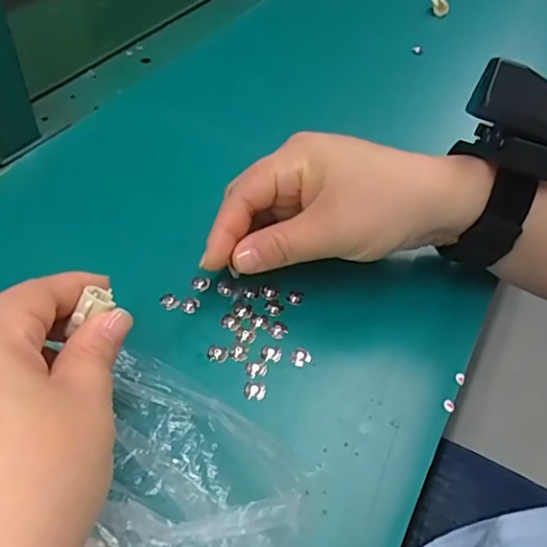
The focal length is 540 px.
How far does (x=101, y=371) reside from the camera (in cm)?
19.7

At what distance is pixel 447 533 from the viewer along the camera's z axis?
1.423 feet

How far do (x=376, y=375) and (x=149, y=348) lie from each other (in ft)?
0.37

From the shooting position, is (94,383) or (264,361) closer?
(94,383)

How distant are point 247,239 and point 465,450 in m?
0.37

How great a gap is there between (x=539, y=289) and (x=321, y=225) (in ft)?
0.45

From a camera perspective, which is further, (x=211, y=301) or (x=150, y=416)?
(x=211, y=301)

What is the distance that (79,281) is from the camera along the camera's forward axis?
0.22 meters

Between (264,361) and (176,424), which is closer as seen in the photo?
(176,424)

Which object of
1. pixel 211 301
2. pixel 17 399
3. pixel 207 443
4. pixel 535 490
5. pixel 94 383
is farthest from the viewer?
pixel 535 490

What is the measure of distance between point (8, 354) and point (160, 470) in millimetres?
91

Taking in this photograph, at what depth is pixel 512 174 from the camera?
0.832 ft

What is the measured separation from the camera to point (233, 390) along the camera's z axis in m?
0.26

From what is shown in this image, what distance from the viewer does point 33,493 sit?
0.14m

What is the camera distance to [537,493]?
463mm

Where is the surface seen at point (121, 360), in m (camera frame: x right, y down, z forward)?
(-0.072, 0.041, 0.257)

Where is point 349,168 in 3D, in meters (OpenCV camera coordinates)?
(0.036, -0.050, 0.258)

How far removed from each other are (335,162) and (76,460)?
17.2 centimetres

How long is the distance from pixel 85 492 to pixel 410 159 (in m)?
0.20

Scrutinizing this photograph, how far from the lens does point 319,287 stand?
0.31 meters

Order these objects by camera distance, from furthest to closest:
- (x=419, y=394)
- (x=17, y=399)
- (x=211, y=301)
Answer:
(x=211, y=301), (x=419, y=394), (x=17, y=399)

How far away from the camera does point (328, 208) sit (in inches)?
10.10

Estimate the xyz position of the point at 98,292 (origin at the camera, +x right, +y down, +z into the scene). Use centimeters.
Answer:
(-7.3, 0.8, 22.7)
